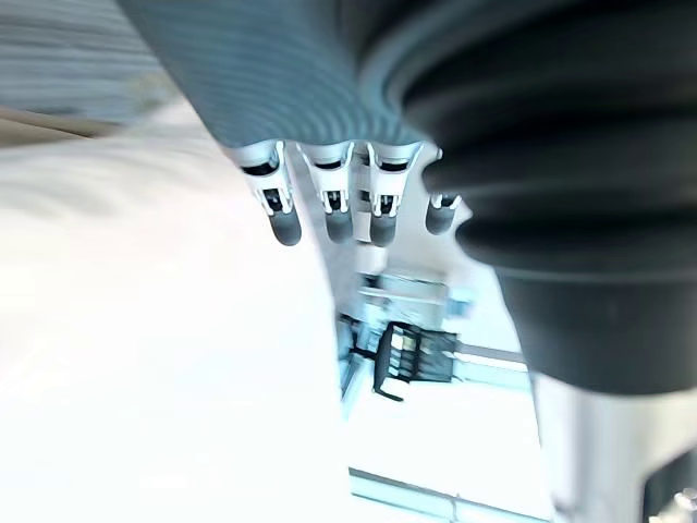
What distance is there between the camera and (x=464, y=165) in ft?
0.210

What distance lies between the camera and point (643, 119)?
4.6 centimetres

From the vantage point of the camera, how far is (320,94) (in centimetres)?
7.1

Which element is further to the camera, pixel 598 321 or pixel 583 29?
pixel 598 321

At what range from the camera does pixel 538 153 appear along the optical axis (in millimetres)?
53

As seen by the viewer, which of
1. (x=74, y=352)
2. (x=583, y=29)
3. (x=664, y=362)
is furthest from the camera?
(x=74, y=352)

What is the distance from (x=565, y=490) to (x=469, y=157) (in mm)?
90

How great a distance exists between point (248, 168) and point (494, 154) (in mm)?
79

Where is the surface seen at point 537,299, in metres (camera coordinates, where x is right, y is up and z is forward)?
(0.036, -0.006, 0.067)

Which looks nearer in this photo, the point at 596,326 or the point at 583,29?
the point at 583,29

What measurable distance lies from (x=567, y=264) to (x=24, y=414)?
25.0 cm

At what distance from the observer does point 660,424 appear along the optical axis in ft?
0.220

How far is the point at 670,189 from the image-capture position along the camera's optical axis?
48 mm

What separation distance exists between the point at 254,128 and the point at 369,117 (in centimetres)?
2.9

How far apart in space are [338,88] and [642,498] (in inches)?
4.52

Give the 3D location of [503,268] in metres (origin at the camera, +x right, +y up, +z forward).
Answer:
(0.030, 0.001, 0.067)

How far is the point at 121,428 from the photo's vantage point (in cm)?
21.2

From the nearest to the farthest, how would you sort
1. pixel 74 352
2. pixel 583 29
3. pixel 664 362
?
pixel 583 29 → pixel 664 362 → pixel 74 352

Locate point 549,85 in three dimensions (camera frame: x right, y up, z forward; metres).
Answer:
(0.028, 0.027, 0.048)

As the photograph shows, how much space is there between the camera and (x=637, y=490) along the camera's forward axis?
0.074 m

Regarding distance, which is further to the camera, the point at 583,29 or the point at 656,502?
the point at 656,502

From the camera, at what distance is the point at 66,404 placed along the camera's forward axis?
187 mm
